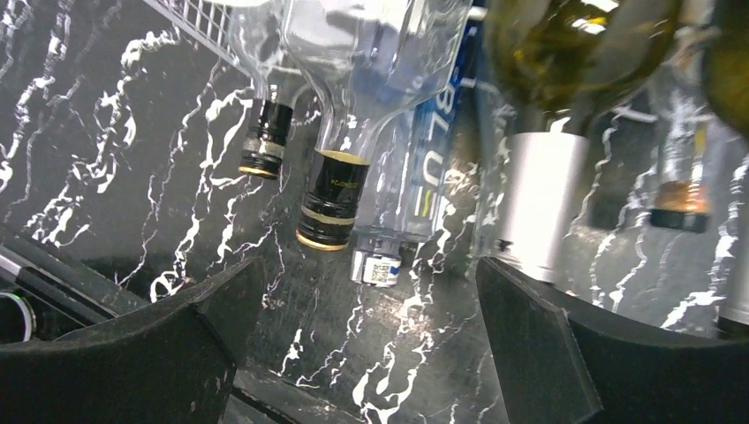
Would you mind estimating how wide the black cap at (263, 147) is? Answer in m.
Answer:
roughly 0.026 metres
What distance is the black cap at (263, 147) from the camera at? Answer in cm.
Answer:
Somewhere near 26.6 centimetres.
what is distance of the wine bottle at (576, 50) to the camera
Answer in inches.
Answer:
Looks like 5.4 inches.
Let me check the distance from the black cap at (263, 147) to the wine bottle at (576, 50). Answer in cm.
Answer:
About 19.9 centimetres, straight-line.
